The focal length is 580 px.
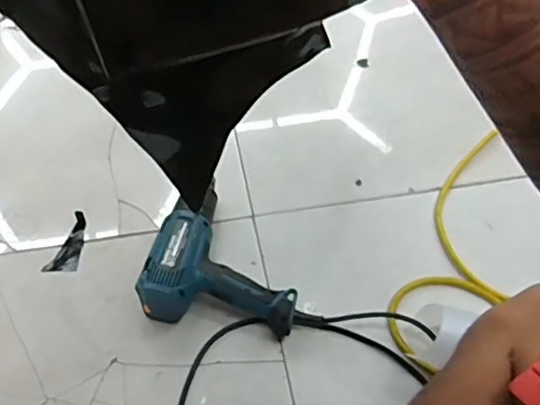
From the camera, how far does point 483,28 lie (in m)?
0.22

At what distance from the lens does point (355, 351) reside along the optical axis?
72.0 cm

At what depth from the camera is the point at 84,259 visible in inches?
32.32

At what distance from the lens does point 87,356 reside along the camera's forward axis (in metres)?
0.72

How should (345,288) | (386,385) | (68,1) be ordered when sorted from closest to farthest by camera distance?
(68,1), (386,385), (345,288)

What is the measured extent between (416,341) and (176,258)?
31.5cm

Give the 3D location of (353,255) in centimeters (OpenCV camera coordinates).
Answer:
(11.4, 7.7, 83.5)

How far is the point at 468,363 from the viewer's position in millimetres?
545

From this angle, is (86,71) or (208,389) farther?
(208,389)

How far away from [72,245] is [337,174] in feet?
1.36

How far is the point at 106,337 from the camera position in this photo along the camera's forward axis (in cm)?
73.5

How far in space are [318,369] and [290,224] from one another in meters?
0.23

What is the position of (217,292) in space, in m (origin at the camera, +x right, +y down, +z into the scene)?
(-0.069, 0.116, 0.741)

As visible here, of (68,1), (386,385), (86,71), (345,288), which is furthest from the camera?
(345,288)

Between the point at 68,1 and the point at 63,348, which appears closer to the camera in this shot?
the point at 68,1

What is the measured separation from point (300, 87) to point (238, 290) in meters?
0.36

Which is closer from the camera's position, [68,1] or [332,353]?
[68,1]

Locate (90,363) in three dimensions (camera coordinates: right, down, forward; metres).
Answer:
(-0.230, 0.205, 0.710)

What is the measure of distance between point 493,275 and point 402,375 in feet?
0.61

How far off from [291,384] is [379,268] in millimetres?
217

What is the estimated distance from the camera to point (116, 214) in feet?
2.90

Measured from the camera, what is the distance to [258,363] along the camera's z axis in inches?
28.20

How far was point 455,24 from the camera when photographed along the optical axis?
0.22 m
